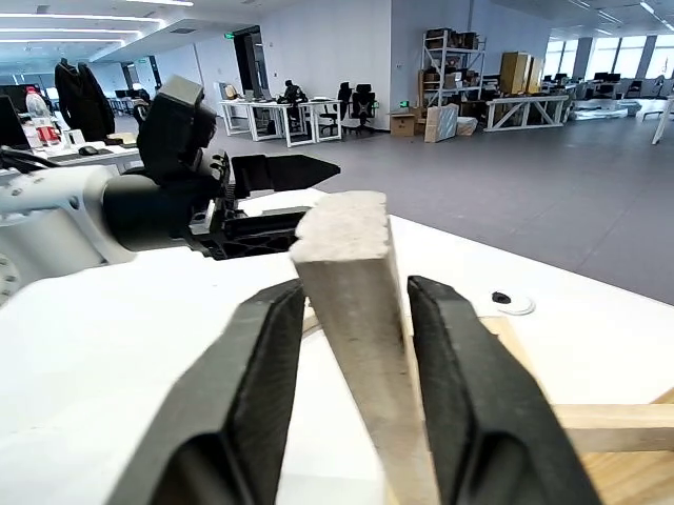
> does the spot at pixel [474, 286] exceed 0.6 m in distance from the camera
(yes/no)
no
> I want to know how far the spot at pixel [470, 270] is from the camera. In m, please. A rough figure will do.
roughly 0.49 m
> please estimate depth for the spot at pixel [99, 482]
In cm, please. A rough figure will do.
roughly 25 cm
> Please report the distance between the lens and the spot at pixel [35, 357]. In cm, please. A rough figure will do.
roughly 38 cm
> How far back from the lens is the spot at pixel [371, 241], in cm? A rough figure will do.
roughly 9 cm
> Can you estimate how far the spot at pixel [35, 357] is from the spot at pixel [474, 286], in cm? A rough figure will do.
roughly 57 cm
